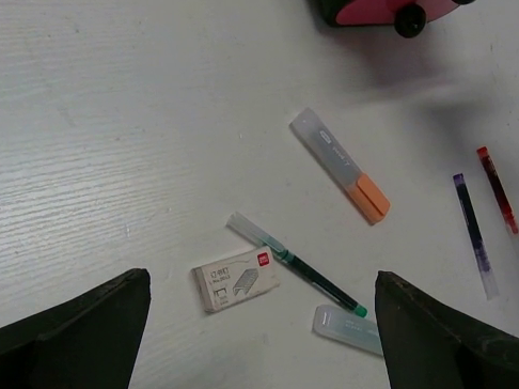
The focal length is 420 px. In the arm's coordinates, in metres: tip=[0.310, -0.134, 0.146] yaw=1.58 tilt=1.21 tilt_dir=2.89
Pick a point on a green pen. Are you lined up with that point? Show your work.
Green pen: at (236, 222)
Where the gripper would land if it went straight down: (143, 303)
Gap right in the image: about 0.060 m
Gap up in the image: about 0.058 m
Image right, in the arm's axes = (cos(yaw), sin(yaw)) = (cos(1.58), sin(1.58)) = (-0.009, 1.000)
Image up, in the arm's axes = (-sin(yaw), cos(yaw)) = (-1.000, -0.009)
Move = gap right * image right + gap up * image up = 0.060 * (-0.009, 1.000) + 0.058 * (-1.000, -0.009) = (-0.059, 0.059) m
Goal = tip + move = (0.310, -0.134) + (-0.059, 0.059) = (0.251, -0.075) m
Length of the move = sqrt((-0.059)^2 + 0.059^2) = 0.083 m
Lined up (within 0.02 m)? 0.083 >= 0.02, so no
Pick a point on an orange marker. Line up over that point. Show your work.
Orange marker: at (308, 126)
Where the gripper would land if it went straight down: (143, 303)
Gap right in the image: about 0.119 m
Gap up in the image: about 0.148 m
Image right, in the arm's axes = (cos(yaw), sin(yaw)) = (cos(1.58), sin(1.58)) = (-0.009, 1.000)
Image up, in the arm's axes = (-sin(yaw), cos(yaw)) = (-1.000, -0.009)
Move = gap right * image right + gap up * image up = 0.119 * (-0.009, 1.000) + 0.148 * (-1.000, -0.009) = (-0.149, 0.118) m
Goal = tip + move = (0.310, -0.134) + (-0.149, 0.118) = (0.161, -0.016) m
Length of the move = sqrt((-0.149)^2 + 0.118^2) = 0.190 m
Lined up to begin with (within 0.02 m)? 0.190 >= 0.02, so no
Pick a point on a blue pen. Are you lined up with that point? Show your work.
Blue pen: at (473, 229)
Where the gripper would land if it went straight down: (143, 303)
Gap right in the image: about 0.351 m
Gap up in the image: about 0.095 m
Image right, in the arm's axes = (cos(yaw), sin(yaw)) = (cos(1.58), sin(1.58)) = (-0.009, 1.000)
Image up, in the arm's axes = (-sin(yaw), cos(yaw)) = (-1.000, -0.009)
Move = gap right * image right + gap up * image up = 0.351 * (-0.009, 1.000) + 0.095 * (-1.000, -0.009) = (-0.098, 0.350) m
Goal = tip + move = (0.310, -0.134) + (-0.098, 0.350) = (0.212, 0.216) m
Length of the move = sqrt((-0.098)^2 + 0.350^2) = 0.363 m
Lined up (within 0.02 m)? 0.363 >= 0.02, so no
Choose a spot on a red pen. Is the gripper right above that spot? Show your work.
Red pen: at (483, 153)
Where the gripper would land if it went straight down: (143, 303)
Gap right in the image: about 0.386 m
Gap up in the image: about 0.192 m
Image right, in the arm's axes = (cos(yaw), sin(yaw)) = (cos(1.58), sin(1.58)) = (-0.009, 1.000)
Image up, in the arm's axes = (-sin(yaw), cos(yaw)) = (-1.000, -0.009)
Move = gap right * image right + gap up * image up = 0.386 * (-0.009, 1.000) + 0.192 * (-1.000, -0.009) = (-0.195, 0.384) m
Goal = tip + move = (0.310, -0.134) + (-0.195, 0.384) = (0.115, 0.250) m
Length of the move = sqrt((-0.195)^2 + 0.384^2) = 0.431 m
Lined up (within 0.02 m)? 0.431 >= 0.02, so no
